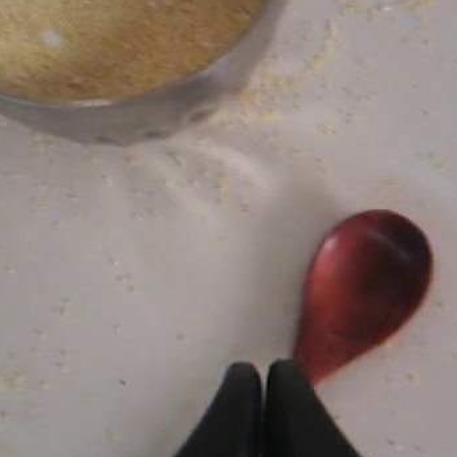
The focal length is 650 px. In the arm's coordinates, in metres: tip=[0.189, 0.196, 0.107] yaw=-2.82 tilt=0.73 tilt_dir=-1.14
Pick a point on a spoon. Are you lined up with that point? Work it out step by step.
Spoon: pixel (370, 274)
Going straight down, the gripper lands at: (290, 449)
Error right in the picture ≈ 0.031 m
Error up in the picture ≈ 0.064 m
Picture right, in the arm's axes = (cos(yaw), sin(yaw)) = (cos(-2.82), sin(-2.82)) = (-0.949, -0.316)
Picture up, in the arm's axes = (-sin(yaw), cos(yaw)) = (0.316, -0.949)
Move = error right * picture right + error up * picture up = 0.031 * (-0.949, -0.316) + 0.064 * (0.316, -0.949) = (-0.009, -0.071) m
Goal = tip + move = (0.189, 0.196) + (-0.009, -0.071) = (0.180, 0.125) m
Length of the move = sqrt((-0.009)^2 + (-0.071)^2) = 0.072 m
Lined up (within 0.02 m)? 0.072 >= 0.02, so no
